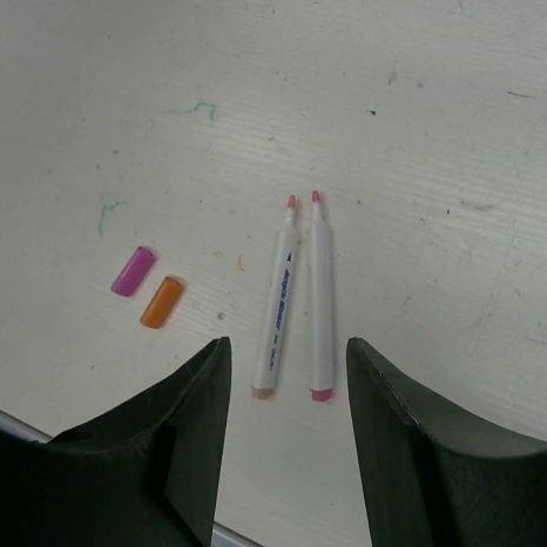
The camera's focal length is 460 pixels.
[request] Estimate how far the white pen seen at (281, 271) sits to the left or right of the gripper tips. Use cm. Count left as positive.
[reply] +0.5
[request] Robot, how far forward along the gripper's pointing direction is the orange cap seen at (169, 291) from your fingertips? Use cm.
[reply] 8.1
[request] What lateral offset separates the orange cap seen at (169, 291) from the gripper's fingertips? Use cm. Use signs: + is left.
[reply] +7.0
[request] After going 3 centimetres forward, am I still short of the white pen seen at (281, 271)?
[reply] yep
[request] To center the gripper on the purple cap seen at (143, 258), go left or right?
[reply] left
